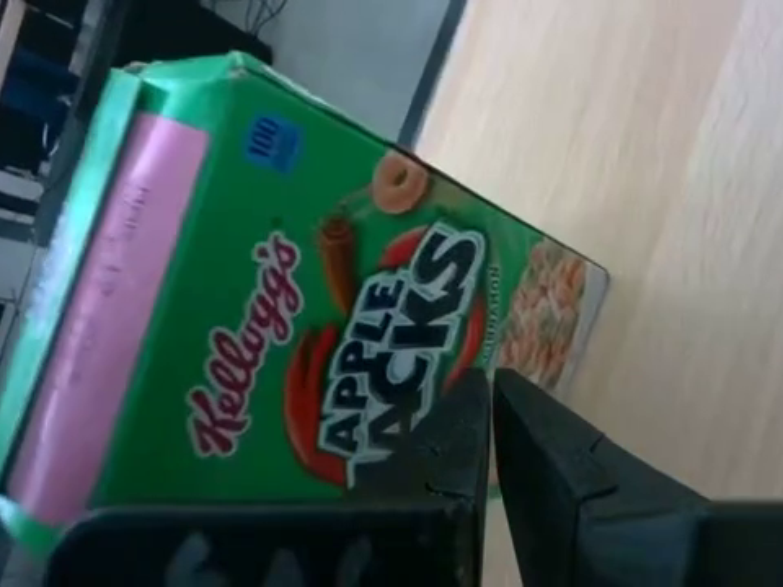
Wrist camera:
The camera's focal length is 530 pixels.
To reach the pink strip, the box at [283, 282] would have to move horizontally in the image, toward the left.
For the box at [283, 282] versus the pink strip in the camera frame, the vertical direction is up.
